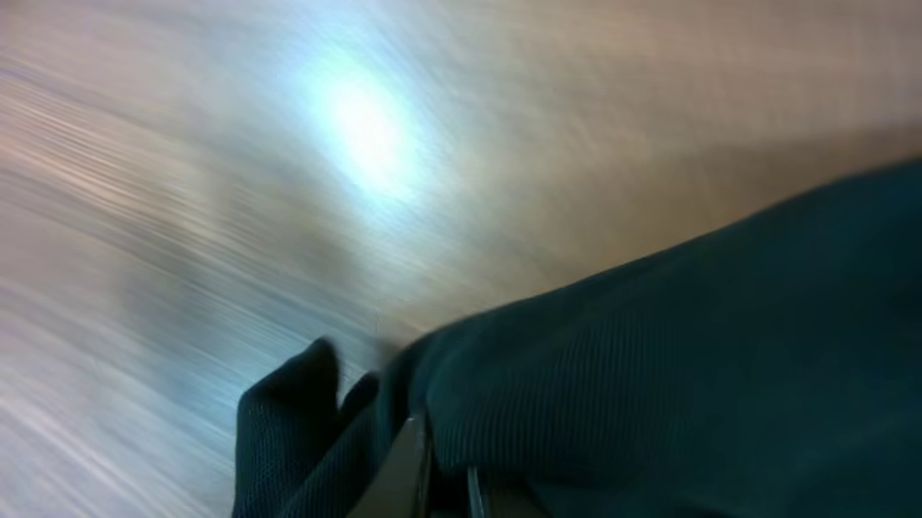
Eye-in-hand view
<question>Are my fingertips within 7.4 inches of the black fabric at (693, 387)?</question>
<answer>yep</answer>
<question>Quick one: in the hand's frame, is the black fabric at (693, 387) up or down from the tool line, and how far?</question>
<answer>0.9 inches down</answer>
